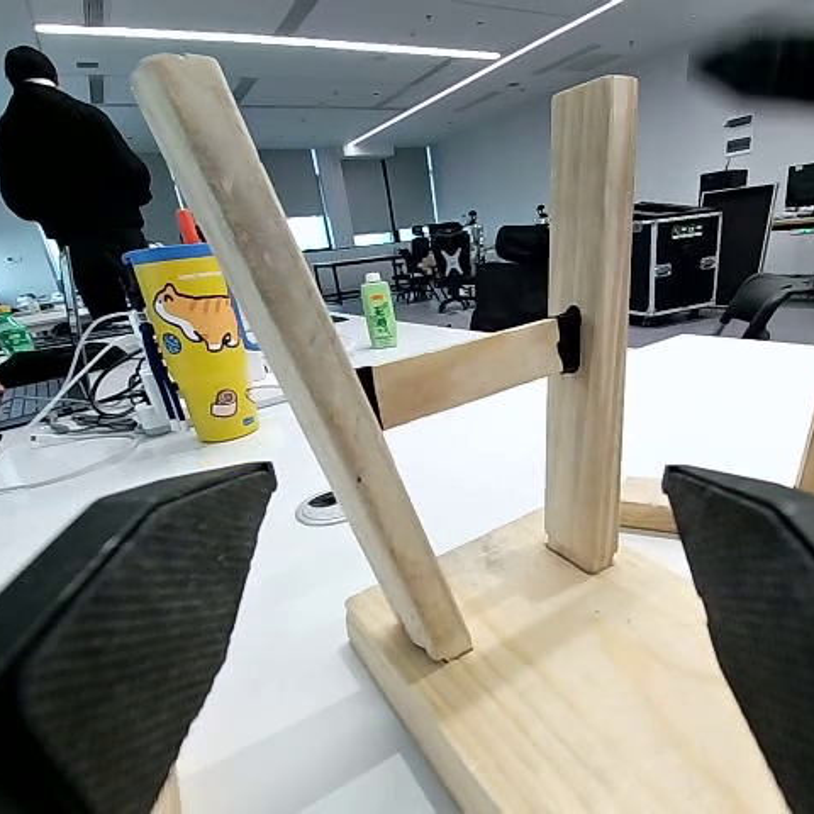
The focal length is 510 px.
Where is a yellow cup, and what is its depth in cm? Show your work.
Pixel: (182, 280)
Edge pixels: (165, 246), (240, 437)
Span in pixels = √((240 − 165)² + (437 − 246)²) = 205 px
Actual span ≈ 21.0 cm
Distance from the camera = focal length × actual span ÷ span in pixels = 510 × 21.0 ÷ 205 = 52.2 cm
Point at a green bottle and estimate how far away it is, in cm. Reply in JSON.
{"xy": [377, 301], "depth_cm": 98.9}
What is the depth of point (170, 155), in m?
0.146
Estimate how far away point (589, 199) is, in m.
0.219
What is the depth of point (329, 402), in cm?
16.4
